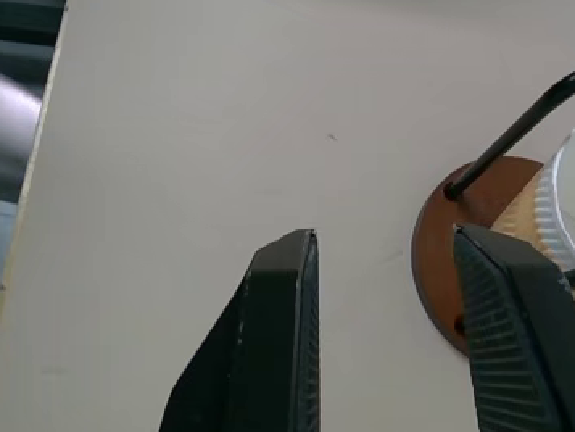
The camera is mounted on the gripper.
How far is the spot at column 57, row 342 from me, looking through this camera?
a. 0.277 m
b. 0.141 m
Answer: a. 0.277 m
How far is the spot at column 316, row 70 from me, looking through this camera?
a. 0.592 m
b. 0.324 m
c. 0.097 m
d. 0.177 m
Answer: b. 0.324 m
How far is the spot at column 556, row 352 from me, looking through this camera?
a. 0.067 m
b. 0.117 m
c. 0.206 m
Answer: a. 0.067 m
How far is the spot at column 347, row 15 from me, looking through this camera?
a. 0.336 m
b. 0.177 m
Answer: a. 0.336 m
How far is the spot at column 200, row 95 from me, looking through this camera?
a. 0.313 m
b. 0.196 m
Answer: a. 0.313 m
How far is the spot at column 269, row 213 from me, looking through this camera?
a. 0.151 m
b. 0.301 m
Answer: b. 0.301 m
